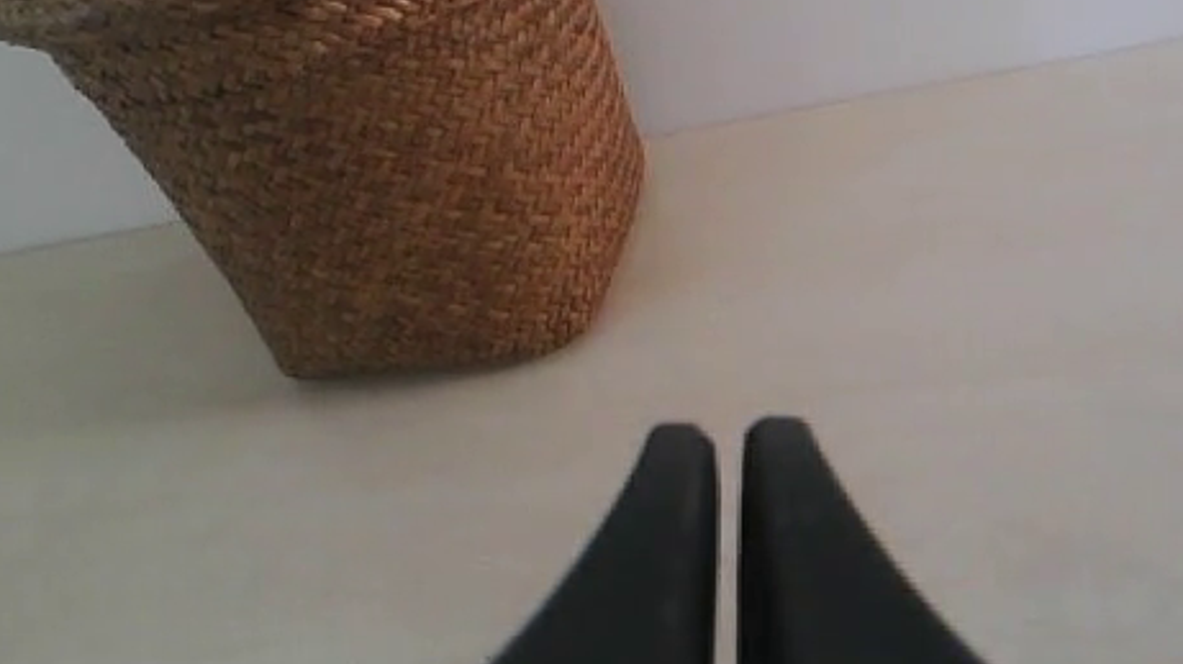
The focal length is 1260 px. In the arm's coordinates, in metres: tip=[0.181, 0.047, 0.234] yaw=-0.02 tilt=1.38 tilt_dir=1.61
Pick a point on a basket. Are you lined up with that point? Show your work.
Basket: pixel (316, 1)
Going straight down, the gripper lands: below the image
Error right in the image ≈ -0.170 m
Error up in the image ≈ 0.346 m
Image right, in the arm's axes = (cos(yaw), sin(yaw)) = (cos(-0.02), sin(-0.02)) = (1.000, -0.020)
Image up, in the arm's axes = (-sin(yaw), cos(yaw)) = (0.020, 1.000)
Move = error right · image right + error up · image up = -0.170 · (1.000, -0.020) + 0.346 · (0.020, 1.000) = (-0.163, 0.349) m
Goal = tip + move = (0.181, 0.047) + (-0.163, 0.349) = (0.018, 0.396) m
Distance to move = √((-0.163)² + 0.349²) = 0.385 m
Lined up (within 0.02 m)? 0.385 ≥ 0.02, so no
